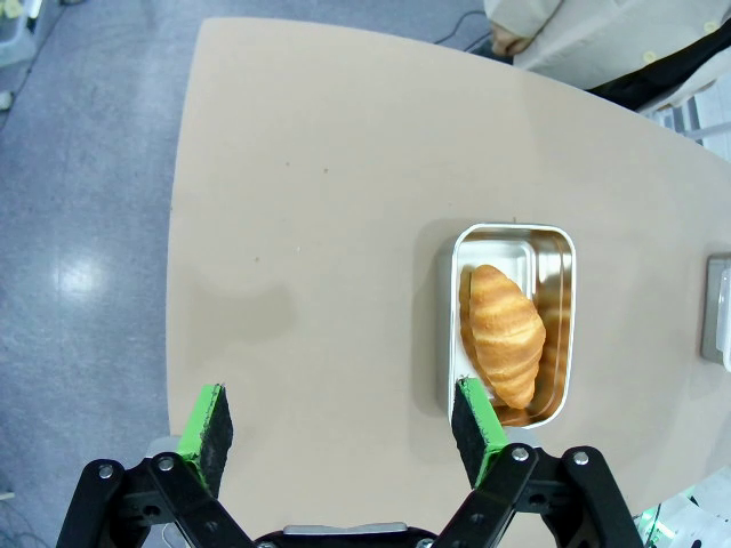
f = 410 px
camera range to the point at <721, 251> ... 0.485 m
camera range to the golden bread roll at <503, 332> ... 0.348 m
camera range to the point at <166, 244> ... 1.099 m
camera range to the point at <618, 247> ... 0.426 m
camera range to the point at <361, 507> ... 0.381 m
